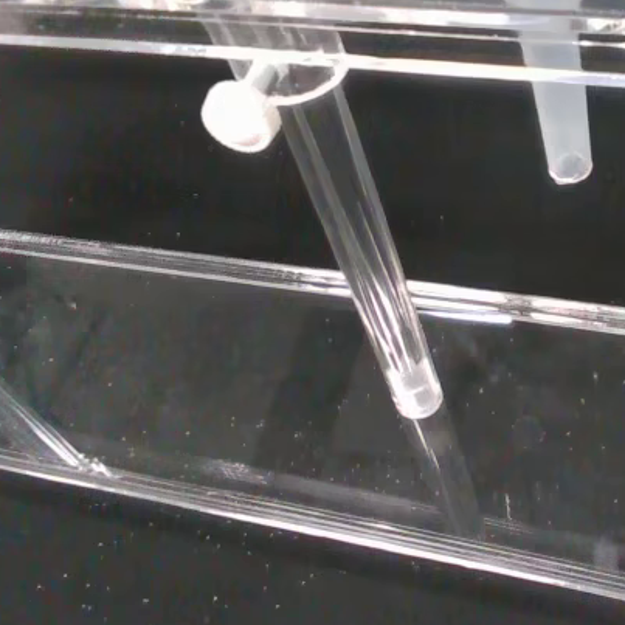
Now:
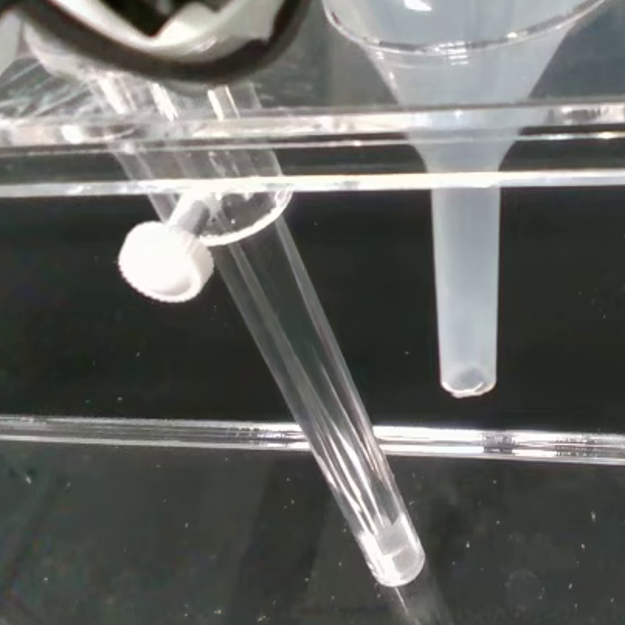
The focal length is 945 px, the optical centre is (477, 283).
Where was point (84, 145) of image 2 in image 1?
[180, 12]
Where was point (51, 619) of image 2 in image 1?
[114, 419]
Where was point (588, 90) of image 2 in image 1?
[611, 5]
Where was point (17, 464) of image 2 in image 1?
[83, 284]
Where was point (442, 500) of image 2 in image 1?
[462, 351]
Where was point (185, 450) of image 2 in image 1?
[235, 286]
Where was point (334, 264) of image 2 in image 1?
[380, 127]
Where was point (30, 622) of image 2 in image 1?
[94, 420]
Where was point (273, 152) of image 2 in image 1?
[338, 34]
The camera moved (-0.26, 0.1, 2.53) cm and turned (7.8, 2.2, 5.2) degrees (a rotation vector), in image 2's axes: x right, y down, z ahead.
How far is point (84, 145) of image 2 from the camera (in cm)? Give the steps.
In image 1: (180, 12)
Lens distortion: small
Corrected for the turn = (180, 12) rotated by (-7.8, -2.2, -5.2) degrees = (131, 173)
Disparity in x = 131 − 84 = 47 px
Pixels from centre = 131 − 477 = -346 px
Depth = (focal length × move right − pixels from centre × move ahead) / disparity = (945 × (-0.26) − (-346) × 2.53) / 47 = (-245.7 − (-875.38)) / 47 = 629.68 / 47 = 13.4 cm
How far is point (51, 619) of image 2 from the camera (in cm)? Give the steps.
In image 1: (114, 419)
Lens distortion: too large to triangulate
Depth by eye ≈ 28.7 cm
